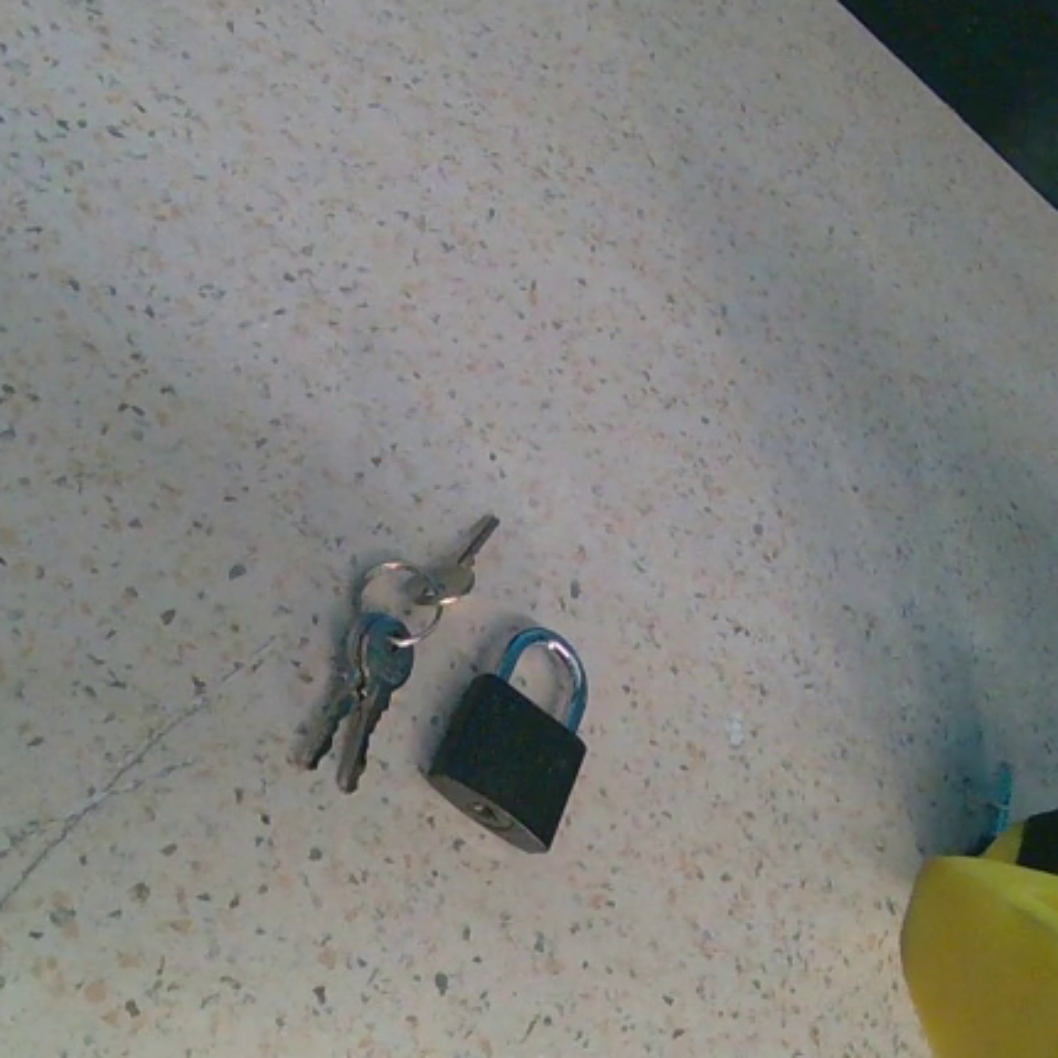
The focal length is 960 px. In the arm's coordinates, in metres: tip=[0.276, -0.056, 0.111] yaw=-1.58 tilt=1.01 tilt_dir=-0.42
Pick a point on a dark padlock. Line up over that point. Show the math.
Dark padlock: pixel (505, 763)
Spot straight below the gripper: (125, 938)
Offset right in the image ≈ 0.077 m
Offset up in the image ≈ 0.038 m
Image right, in the arm's axes = (cos(yaw), sin(yaw)) = (cos(-1.58), sin(-1.58)) = (-0.009, -1.000)
Image up, in the arm's axes = (-sin(yaw), cos(yaw)) = (1.000, -0.009)
Move = offset right × image right + offset up × image up = 0.077 × (-0.009, -1.000) + 0.038 × (1.000, -0.009) = (0.037, -0.077) m
Goal = tip + move = (0.276, -0.056) + (0.037, -0.077) = (0.313, -0.133) m
Length of the move = √(0.037² + (-0.077)²) = 0.085 m
Lined up before the move (within 0.02 m)? 0.085 ≥ 0.02, so no
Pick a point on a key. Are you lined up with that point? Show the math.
Key: pixel (451, 579)
Spot straight below the gripper: (125, 938)
Offset right in the image ≈ 0.069 m
Offset up in the image ≈ 0.085 m
Image right, in the arm's axes = (cos(yaw), sin(yaw)) = (cos(-1.58), sin(-1.58)) = (-0.009, -1.000)
Image up, in the arm's axes = (-sin(yaw), cos(yaw)) = (1.000, -0.009)
Move = offset right × image right + offset up × image up = 0.069 × (-0.009, -1.000) + 0.085 × (1.000, -0.009) = (0.084, -0.070) m
Goal = tip + move = (0.276, -0.056) + (0.084, -0.070) = (0.360, -0.126) m
Length of the move = √(0.084² + (-0.070)²) = 0.109 m
Lined up (within 0.02 m)? 0.109 ≥ 0.02, so no
